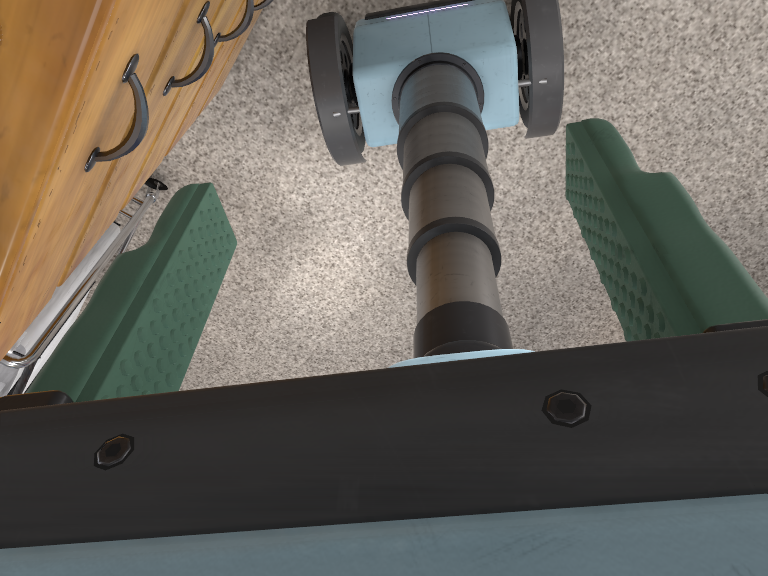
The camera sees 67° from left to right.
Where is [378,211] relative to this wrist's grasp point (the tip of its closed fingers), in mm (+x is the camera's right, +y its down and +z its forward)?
(-19, -216, 1684)

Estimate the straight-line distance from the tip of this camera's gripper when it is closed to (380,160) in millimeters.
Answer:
1619

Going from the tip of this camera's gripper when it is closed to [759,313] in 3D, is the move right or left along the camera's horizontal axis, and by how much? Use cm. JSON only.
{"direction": "right", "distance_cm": 5.1}

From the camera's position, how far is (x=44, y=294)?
720 millimetres

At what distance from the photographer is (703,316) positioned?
81mm

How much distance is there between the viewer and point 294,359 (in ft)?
7.357

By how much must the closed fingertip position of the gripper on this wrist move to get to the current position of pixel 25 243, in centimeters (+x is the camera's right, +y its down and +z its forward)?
(-31.2, -1.3, 35.3)

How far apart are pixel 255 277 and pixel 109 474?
199.2 centimetres

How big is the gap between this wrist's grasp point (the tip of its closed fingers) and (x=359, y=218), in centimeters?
171.5

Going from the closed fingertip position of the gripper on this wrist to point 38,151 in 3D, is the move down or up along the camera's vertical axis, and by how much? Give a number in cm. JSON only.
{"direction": "up", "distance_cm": 6.9}

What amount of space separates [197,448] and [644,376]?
49 millimetres

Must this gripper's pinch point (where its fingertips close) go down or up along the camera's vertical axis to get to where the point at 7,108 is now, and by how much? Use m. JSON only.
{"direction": "up", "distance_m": 0.094}

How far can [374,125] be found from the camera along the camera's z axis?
1283 millimetres

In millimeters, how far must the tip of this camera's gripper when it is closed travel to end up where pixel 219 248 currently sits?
46

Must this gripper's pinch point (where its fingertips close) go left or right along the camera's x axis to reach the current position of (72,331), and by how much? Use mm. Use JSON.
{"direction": "left", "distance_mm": 60}

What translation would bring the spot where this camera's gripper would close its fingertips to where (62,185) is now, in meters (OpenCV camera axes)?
(-0.283, -0.064, 0.358)

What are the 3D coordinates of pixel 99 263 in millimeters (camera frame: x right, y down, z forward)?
(-713, -61, 1453)

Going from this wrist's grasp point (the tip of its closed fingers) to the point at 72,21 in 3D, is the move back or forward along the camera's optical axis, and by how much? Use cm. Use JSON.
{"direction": "forward", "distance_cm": 20.2}

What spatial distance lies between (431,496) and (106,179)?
2.457ft

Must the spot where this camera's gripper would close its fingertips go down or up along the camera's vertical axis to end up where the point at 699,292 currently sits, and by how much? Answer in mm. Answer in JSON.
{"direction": "down", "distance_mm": 27}
